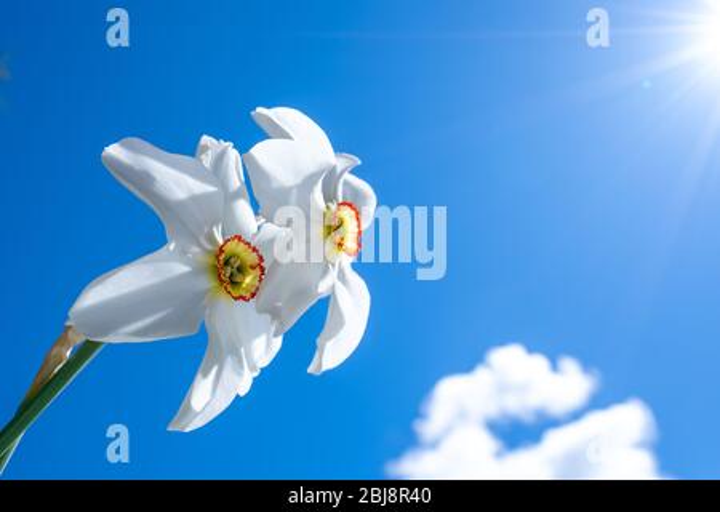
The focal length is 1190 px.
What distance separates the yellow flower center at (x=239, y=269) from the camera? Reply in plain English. Somewhere near 24.7 centimetres.
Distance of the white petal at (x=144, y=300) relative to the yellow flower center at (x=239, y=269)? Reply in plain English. Just about 2.1 centimetres.
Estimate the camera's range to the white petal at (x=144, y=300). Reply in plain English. I'd estimate 23.7 centimetres.
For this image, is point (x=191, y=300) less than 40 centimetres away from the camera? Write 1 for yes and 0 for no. 1
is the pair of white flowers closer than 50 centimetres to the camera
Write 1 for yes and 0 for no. 1
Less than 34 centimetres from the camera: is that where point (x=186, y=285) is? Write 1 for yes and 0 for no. 1
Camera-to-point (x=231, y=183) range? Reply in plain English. Approximately 24.7 centimetres.
